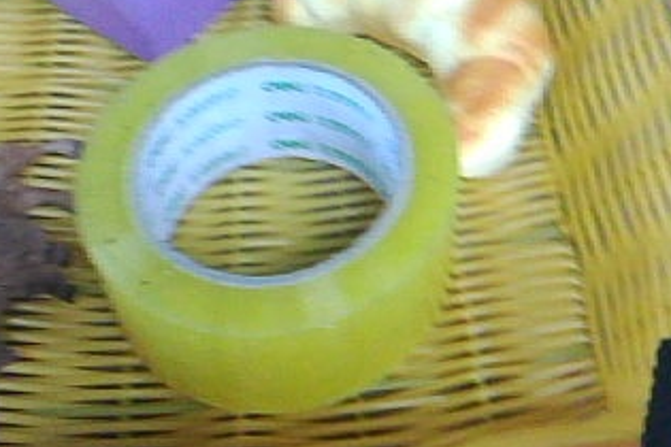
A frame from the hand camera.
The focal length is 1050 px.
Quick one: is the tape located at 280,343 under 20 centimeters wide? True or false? True
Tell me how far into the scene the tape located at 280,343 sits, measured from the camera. The depth is 26.7 centimeters.
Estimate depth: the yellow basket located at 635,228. Approximately 31.0 centimeters.
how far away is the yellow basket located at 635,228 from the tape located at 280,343 That's roughly 11.5 centimeters.
